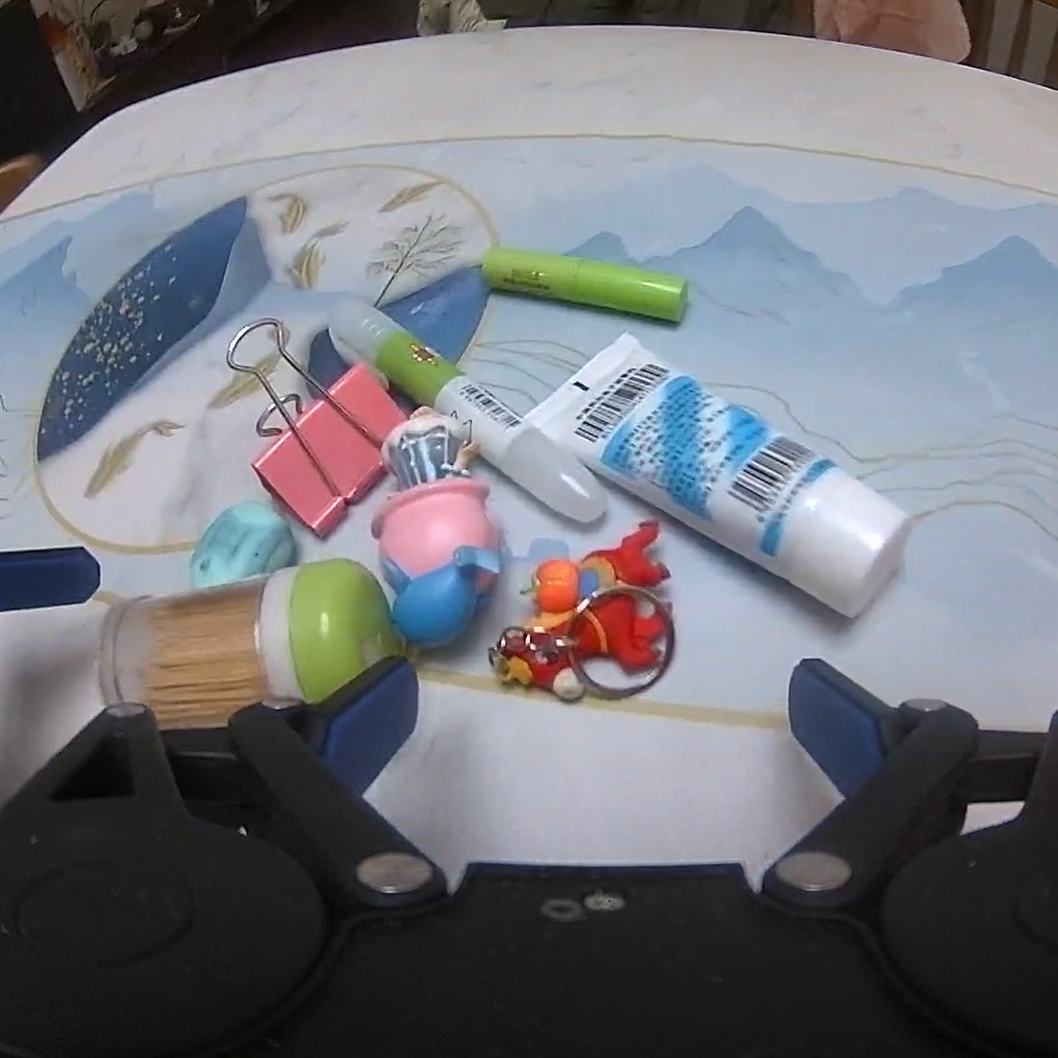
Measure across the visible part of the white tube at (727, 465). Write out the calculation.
Actual size: about 3.8 cm
Edge pixels: (690, 526), (758, 417)
Size in pixels = sqrt((758 - 690)^2 + (526 - 417)^2) = 128 px
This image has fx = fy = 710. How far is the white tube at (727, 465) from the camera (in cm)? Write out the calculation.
Distance = focal length * actual size / size in pixels = 710 * 3.8 / 128 = 21.1 cm
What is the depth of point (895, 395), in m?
0.240
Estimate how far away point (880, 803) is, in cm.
6.9
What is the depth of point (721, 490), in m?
0.194
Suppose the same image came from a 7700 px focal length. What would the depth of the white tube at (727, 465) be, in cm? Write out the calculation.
Distance = focal length * actual size / size in pixels = 7700 * 3.8 / 128 = 228.6 cm
